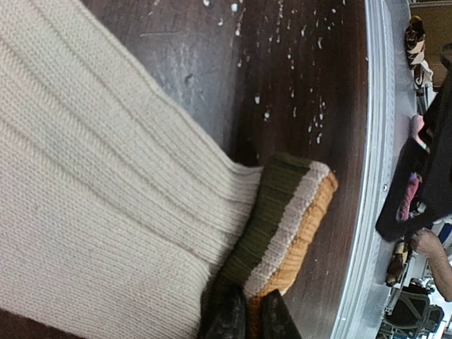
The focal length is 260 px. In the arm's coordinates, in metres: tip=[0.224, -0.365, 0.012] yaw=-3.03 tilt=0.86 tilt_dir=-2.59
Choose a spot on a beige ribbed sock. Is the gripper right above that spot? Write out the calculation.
Beige ribbed sock: at (125, 207)
Spot straight below the gripper: (233, 287)
Gap right in the image ≈ -0.042 m
Gap up in the image ≈ 0.044 m
Image right, in the arm's axes = (cos(yaw), sin(yaw)) = (cos(-3.03), sin(-3.03)) = (-0.994, -0.111)
Image up, in the arm's axes = (-sin(yaw), cos(yaw)) = (0.111, -0.994)
Move = gap right × image right + gap up × image up = -0.042 × (-0.994, -0.111) + 0.044 × (0.111, -0.994) = (0.047, -0.039) m
Target = tip + move = (0.224, -0.365) + (0.047, -0.039) = (0.271, -0.404) m
Length of the move = √(0.047² + (-0.039)²) = 0.061 m
Lined up (within 0.02 m)? 0.061 ≥ 0.02, so no
